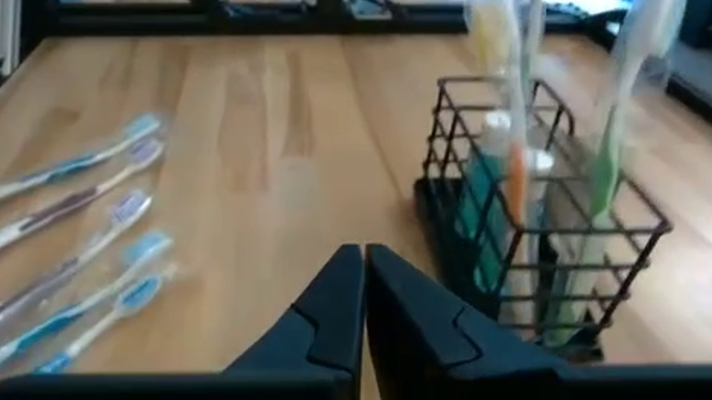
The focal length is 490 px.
In this photo, of pixel x=525, y=221 and pixel x=709, y=253, the one closer to the camera is pixel x=525, y=221.
In the depth comparison of pixel x=692, y=244 and pixel x=543, y=347, the closer one is pixel x=543, y=347.
In this image, the depth of pixel x=553, y=75 is roughly 590 millimeters.
Relative to the camera, pixel x=662, y=0 sits at a depth of 206 millimeters.
